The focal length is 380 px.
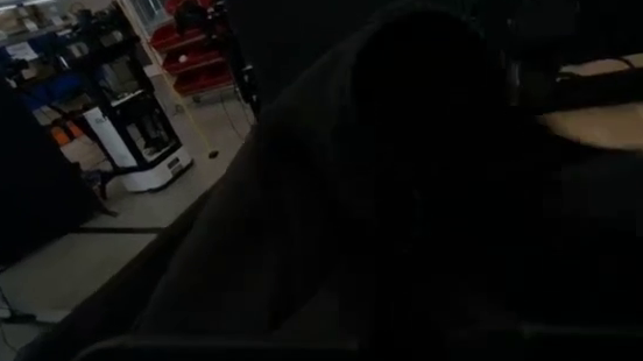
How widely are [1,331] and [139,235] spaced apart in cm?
85.7

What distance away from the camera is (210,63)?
476.6 cm

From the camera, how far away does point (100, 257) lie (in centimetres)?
256.9

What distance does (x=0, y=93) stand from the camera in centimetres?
269.7

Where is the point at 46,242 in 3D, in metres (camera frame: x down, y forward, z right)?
(0.480, 2.952, -2.108)

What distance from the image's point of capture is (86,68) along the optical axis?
9.492 feet

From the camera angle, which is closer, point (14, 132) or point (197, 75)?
point (14, 132)

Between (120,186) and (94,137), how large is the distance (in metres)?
0.573

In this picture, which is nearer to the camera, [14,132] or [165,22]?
[14,132]

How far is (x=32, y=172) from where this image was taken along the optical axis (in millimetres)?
2858

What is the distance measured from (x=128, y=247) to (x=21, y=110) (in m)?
1.300

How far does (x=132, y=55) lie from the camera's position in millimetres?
3060

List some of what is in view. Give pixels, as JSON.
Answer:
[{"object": "black cloth", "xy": [350, 209]}]

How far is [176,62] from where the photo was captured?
4.968 m

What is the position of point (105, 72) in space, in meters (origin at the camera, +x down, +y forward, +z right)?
(-0.868, 3.128, -1.744)

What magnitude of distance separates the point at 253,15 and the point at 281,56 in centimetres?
17.2

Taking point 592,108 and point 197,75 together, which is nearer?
point 592,108

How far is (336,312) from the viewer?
6.3 centimetres
